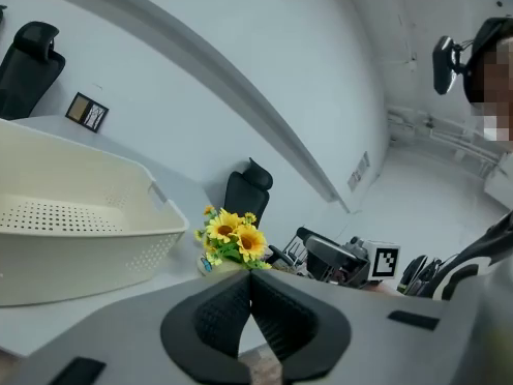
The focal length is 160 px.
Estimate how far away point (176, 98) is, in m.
0.77
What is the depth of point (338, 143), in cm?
138.9
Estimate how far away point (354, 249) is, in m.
0.26
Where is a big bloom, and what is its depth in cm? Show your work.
Location: (249, 238)
Endpoints: (247, 224), (255, 258)
Size in the image = √((255 − 247)² + (258 − 224)²) = 35 px
True size ≈ 8.0 cm
Depth = focal length × true size ÷ size in the image = 160 × 8.0 ÷ 35 = 36.6 cm
